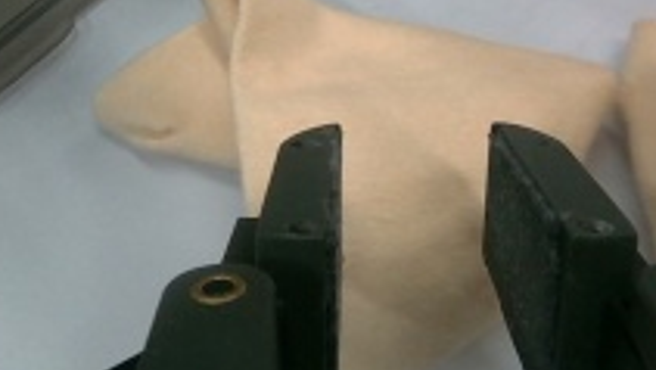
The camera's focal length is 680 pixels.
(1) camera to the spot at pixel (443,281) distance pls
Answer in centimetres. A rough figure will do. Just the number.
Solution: 10
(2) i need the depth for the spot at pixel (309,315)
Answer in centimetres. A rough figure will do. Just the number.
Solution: 8
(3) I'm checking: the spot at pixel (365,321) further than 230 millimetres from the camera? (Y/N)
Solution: N
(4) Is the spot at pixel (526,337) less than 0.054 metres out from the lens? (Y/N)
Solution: N
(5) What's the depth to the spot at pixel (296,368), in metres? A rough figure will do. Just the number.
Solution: 0.08
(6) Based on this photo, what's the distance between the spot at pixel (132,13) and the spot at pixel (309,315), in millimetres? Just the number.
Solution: 161
